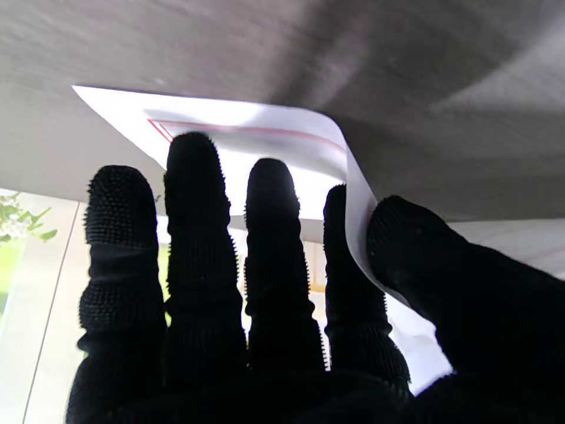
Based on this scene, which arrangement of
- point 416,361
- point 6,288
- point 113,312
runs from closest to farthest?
point 113,312 < point 6,288 < point 416,361

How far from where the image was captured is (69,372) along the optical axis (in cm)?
33.2

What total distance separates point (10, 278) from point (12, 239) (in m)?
0.04

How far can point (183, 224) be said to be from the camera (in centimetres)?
9.0

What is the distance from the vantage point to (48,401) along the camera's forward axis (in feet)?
1.05

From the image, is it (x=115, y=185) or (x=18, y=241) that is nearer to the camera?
(x=115, y=185)

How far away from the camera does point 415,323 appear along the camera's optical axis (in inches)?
21.32

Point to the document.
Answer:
[349,177]

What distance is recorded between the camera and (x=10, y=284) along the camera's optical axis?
1.073ft

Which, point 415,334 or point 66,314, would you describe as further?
point 415,334

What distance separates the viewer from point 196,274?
3.41 inches

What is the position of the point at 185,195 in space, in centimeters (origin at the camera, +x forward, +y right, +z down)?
(9.2, -2.8, -0.5)

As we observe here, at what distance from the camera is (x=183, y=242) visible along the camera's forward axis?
0.09 metres

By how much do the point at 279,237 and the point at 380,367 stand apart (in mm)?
48

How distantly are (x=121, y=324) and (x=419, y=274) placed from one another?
0.243 ft

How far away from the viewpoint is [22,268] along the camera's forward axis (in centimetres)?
33.4

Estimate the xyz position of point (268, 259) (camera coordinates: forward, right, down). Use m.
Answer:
(0.103, -0.005, 0.015)
